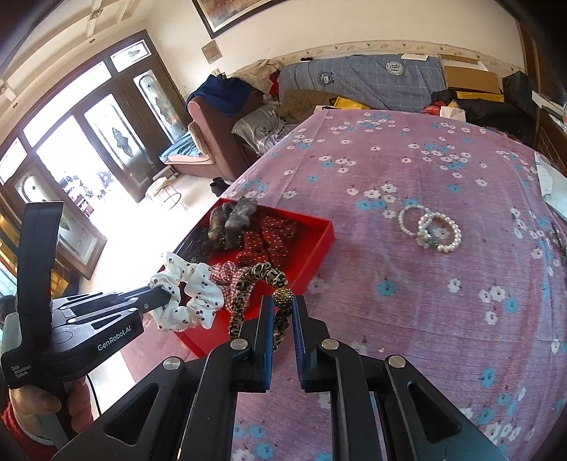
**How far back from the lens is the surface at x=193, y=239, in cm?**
It's 35.8 cm away.

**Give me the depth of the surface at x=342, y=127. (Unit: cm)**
That's 52.6 cm.

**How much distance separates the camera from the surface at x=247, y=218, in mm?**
Its depth is about 319 mm.

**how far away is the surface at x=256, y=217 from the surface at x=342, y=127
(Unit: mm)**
The distance is about 405 mm.

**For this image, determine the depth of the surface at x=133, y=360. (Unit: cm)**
Around 26.9 cm.

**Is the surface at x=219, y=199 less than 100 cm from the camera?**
yes

